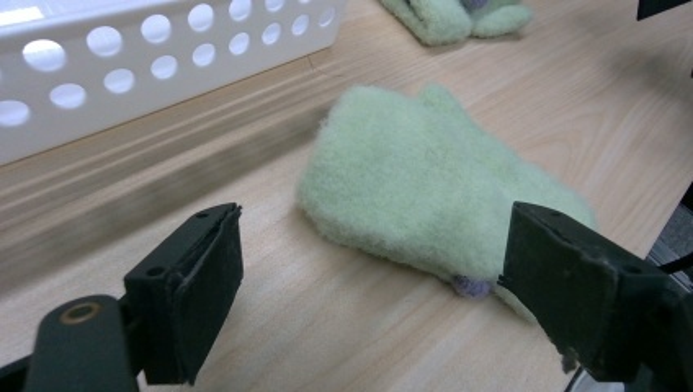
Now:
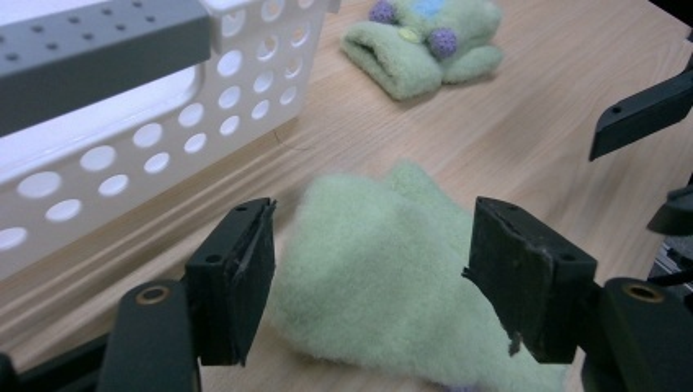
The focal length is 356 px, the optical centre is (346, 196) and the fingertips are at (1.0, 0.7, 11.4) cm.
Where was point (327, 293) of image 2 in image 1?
[357, 177]
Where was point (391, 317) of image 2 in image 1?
[416, 206]
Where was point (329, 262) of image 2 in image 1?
[361, 151]
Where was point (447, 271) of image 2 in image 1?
[471, 175]
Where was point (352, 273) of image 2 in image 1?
[381, 165]
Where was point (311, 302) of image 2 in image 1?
[342, 183]
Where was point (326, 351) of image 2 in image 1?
[353, 228]
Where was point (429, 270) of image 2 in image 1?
[454, 173]
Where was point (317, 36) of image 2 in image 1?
out of view
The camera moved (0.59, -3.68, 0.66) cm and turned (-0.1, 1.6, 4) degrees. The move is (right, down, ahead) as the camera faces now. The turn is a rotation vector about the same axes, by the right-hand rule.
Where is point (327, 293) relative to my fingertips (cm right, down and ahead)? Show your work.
Same point in image 1: (357, 177)
Lens distortion: small
Without the rotation = (357, 177) rotated by (0.1, -1.6, -4) degrees = (346, 176)
Disparity in y = 176 - 293 = -117 px
Pixels from centre = 176 - 196 = -20 px
Depth = (focal length * move down - pixels from centre * move ahead) / disparity = (356 * (-3.68) - (-20) * 0.66) / (-117) = (-1310.08 - (-13.2)) / (-117) = -1296.88 / (-117) = 11.1 cm
Right of the camera = (x - centre x) * depth / focal length = (327 - 346) * 11.1 / 356 = -0.6 cm
Down from the camera = (y - centre y) * depth / focal length = (293 - 196) * 11.1 / 356 = 3.0 cm
Offset = (right, down, depth) - fingertips = (-0.6, 3.0, 11.1) - (1.0, 0.7, 11.4) = (-1.6, 2.3, -0.3) cm
Would closing now pinch that exact spot? no
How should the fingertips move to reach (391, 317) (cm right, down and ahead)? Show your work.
Same point in image 1: (416, 206)
Lens distortion: small
Without the rotation = (416, 206) rotated by (0.1, -1.6, -4) degrees = (406, 201)
Disparity in y = 201 - 317 = -116 px
Pixels from centre = 201 - 196 = 5 px
Depth = (focal length * move down - pixels from centre * move ahead) / disparity = (356 * (-3.68) - 5 * 0.66) / (-116) = (-1310.08 - 3.3) / (-116) = -1313.38 / (-116) = 11.3 cm
Right of the camera = (x - centre x) * depth / focal length = (391 - 346) * 11.3 / 356 = 1.4 cm
Down from the camera = (y - centre y) * depth / focal length = (317 - 196) * 11.3 / 356 = 3.8 cm
Offset = (right, down, depth) - fingertips = (1.4, 3.8, 11.3) - (1.0, 0.7, 11.4) = (0.4, 3.1, -0.1) cm
Would closing now pinch that exact spot? no
